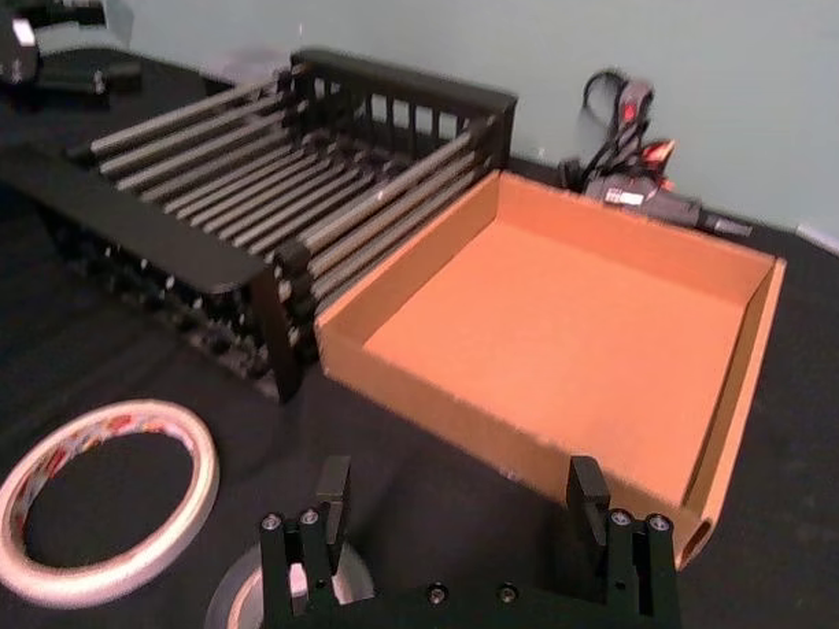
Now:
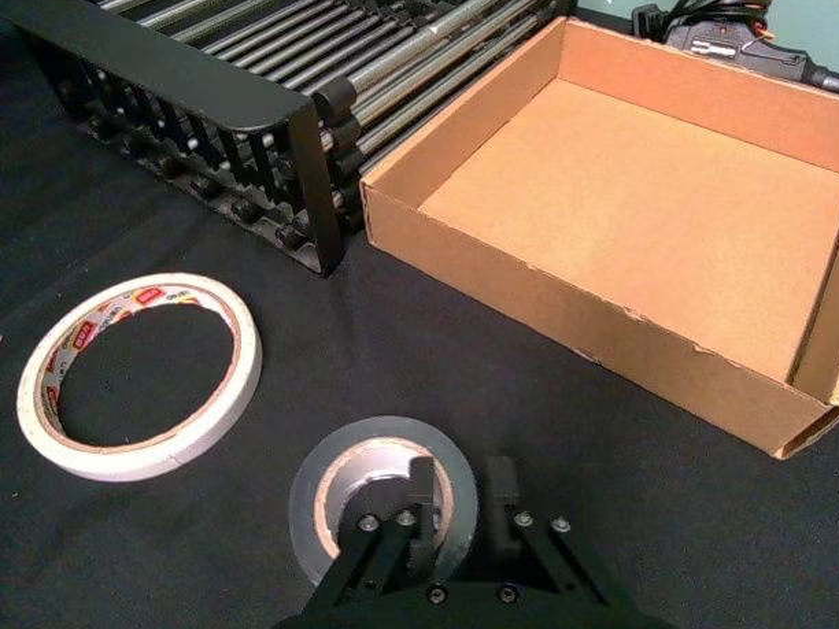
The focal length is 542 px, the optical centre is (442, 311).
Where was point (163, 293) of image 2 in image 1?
[133, 420]
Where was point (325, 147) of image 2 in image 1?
[282, 298]
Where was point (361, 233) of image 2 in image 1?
[316, 364]
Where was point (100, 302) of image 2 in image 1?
[74, 429]
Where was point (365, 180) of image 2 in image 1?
[318, 321]
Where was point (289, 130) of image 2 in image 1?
[251, 287]
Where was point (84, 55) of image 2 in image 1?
[83, 222]
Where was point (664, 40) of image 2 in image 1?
[583, 189]
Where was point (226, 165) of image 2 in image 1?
[199, 302]
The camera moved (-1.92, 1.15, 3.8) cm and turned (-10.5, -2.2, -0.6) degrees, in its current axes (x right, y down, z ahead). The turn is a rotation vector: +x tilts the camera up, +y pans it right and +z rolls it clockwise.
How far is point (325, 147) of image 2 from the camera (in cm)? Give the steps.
In image 1: (282, 298)
Lens distortion: small
Without the rotation = (282, 298) rotated by (10.5, 2.2, 0.6) degrees = (302, 196)
Shift in y = 196 − 147 = 49 px
Pixels from centre = 196 − 311 = -115 px
Depth = (focal length × move down − pixels from centre × move ahead) ÷ shift = (542 × 1.15 − (-115) × 3.8) ÷ 49 = (623.3 − (-437)) ÷ 49 = 1060.3 ÷ 49 = 21.6 cm
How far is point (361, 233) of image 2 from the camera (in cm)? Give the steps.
In image 1: (316, 364)
Lens distortion: small
Without the rotation = (316, 364) rotated by (10.5, 2.2, 0.6) degrees = (338, 263)
Shift in y = 263 − 233 = 30 px
Pixels from centre = 263 − 311 = -48 px
Depth = (focal length × move down − pixels from centre × move ahead) ÷ shift = (542 × 1.15 − (-48) × 3.8) ÷ 30 = (623.3 − (-182.4)) ÷ 30 = 805.7 ÷ 30 = 26.9 cm
